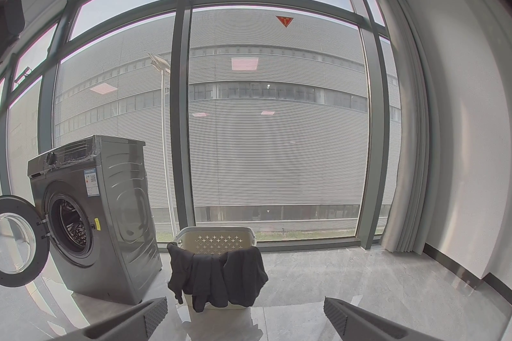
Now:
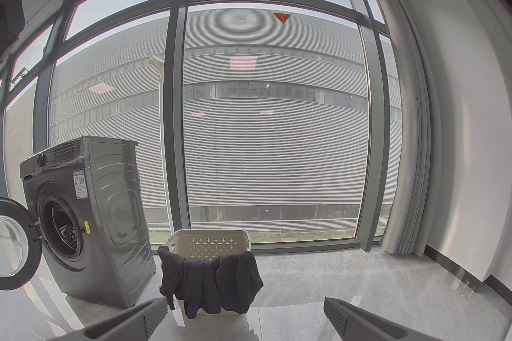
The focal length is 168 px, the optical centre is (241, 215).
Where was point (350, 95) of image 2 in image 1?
[351, 95]
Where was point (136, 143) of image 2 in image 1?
[143, 143]
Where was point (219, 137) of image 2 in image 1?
[223, 138]
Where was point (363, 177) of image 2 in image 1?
[363, 177]
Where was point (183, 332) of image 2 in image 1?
[189, 326]
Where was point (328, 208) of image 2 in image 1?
[329, 207]
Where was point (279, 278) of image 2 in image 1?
[282, 275]
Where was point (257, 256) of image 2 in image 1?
[262, 252]
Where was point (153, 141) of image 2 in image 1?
[155, 141]
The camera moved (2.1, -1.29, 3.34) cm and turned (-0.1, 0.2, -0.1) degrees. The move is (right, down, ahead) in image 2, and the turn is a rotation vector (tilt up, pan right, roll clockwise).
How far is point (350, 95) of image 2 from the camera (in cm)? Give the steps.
In image 1: (351, 95)
Lens distortion: too large to triangulate
Estimated depth ~ 94.7 cm
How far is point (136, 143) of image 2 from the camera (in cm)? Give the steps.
In image 1: (143, 143)
Lens distortion: too large to triangulate
Estimated depth ~ 79.5 cm
